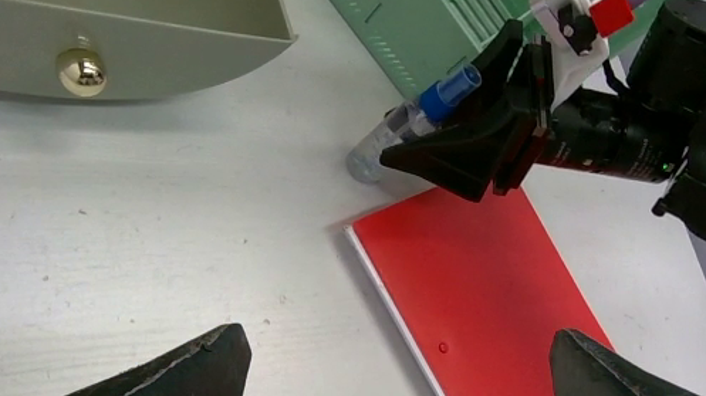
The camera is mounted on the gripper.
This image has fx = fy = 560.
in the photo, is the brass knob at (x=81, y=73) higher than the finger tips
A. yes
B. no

A

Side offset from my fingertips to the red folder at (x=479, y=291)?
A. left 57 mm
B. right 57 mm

B

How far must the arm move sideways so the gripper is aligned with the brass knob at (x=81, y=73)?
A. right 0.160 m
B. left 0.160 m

B

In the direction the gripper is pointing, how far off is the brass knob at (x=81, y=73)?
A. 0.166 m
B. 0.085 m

A

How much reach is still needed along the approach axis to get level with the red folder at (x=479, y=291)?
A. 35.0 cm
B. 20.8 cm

B

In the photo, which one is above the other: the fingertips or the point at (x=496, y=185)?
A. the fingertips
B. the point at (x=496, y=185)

B

